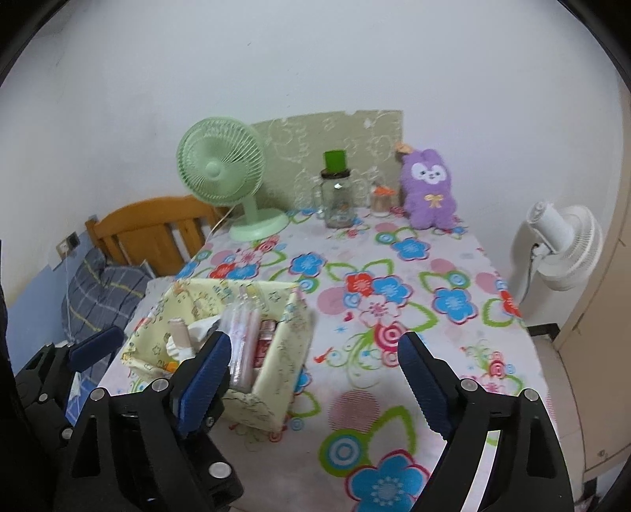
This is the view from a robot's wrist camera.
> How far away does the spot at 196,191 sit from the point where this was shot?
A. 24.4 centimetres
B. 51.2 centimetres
B.
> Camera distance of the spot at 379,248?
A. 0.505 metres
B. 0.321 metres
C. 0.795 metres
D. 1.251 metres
A.
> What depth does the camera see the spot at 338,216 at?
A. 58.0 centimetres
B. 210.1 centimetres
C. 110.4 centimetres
A.
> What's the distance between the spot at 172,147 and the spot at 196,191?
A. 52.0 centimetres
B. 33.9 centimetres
B.
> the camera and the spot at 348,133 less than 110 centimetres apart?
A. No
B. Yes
B.
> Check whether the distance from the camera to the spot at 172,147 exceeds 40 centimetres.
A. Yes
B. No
A.
